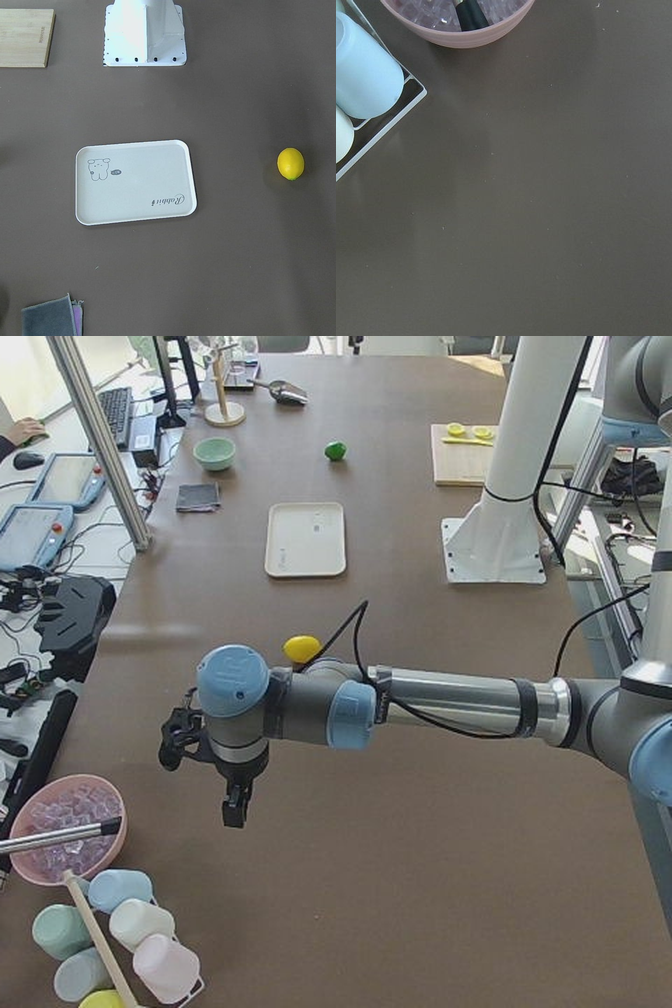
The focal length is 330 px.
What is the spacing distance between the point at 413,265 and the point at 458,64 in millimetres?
260

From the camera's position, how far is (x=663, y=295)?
0.393 meters

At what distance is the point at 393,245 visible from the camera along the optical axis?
0.392 meters

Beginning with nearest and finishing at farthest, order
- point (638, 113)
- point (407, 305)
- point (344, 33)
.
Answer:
point (344, 33) → point (407, 305) → point (638, 113)

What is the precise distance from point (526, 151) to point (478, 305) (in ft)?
0.639

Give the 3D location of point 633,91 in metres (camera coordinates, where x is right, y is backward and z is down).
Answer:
(0.165, -0.423, -0.097)

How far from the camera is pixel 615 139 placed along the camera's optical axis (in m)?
0.415

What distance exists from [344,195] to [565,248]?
0.923 feet

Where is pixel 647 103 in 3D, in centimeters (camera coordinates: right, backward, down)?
(18.3, -42.2, -8.1)

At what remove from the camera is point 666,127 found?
41.8 centimetres

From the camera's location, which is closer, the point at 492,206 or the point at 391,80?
the point at 391,80

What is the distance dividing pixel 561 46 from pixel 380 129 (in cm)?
25.7

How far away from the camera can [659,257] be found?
398 mm

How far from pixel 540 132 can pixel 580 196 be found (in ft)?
0.308

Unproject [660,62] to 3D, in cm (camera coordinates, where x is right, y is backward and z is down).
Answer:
(20.2, -42.9, -13.7)

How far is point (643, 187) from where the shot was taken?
1.340 ft

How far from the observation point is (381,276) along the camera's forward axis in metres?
0.387

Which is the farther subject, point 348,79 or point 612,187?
point 612,187

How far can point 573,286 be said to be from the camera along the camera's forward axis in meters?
0.392

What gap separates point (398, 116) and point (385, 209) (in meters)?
0.118

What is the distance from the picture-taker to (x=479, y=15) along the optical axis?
13.70 inches

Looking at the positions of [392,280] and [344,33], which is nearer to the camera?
[344,33]

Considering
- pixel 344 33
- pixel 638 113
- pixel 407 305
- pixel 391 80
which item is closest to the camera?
pixel 344 33
